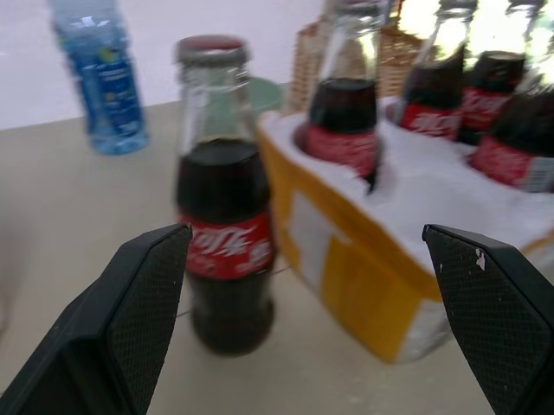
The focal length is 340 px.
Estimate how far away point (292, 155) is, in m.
0.216
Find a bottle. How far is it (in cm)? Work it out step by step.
Pixel: (222, 181)
Edge pixels: (177, 198), (269, 190)
Span in the image = √((269 − 177)² + (198 − 190)²) = 92 px
Actual span ≈ 4.3 cm
Distance from the camera = focal length × actual span / span in the image = 340 × 4.3 / 92 = 15.9 cm
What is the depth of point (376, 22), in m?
0.190
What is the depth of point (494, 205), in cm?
19.9
